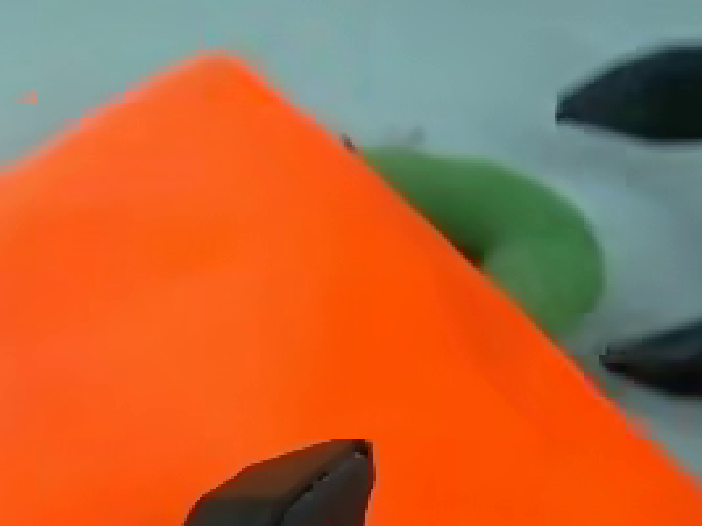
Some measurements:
(1) Guess how far point (x=329, y=269) is from the lens. Give it in mm.
Solution: 202 mm
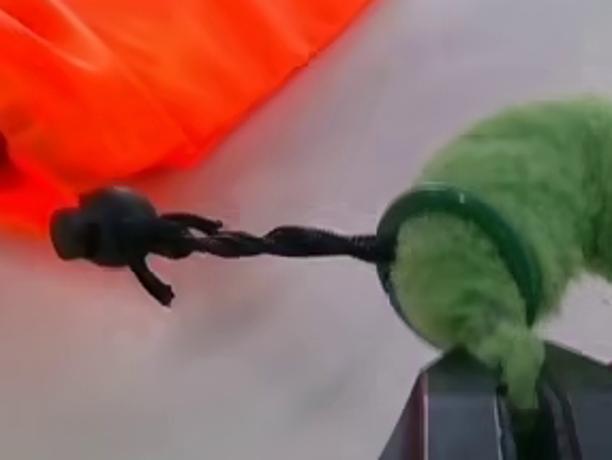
(2) Guess how far point (x=362, y=116) is from the lens. Give it in mm.
Solution: 249 mm
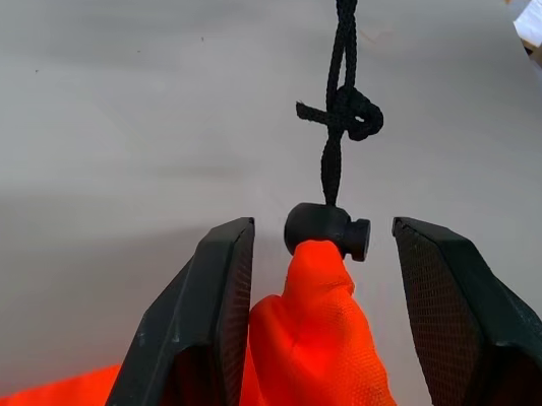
(3) Guess how far point (x=302, y=320) is from the lens. Give it in mm.
Solution: 88 mm
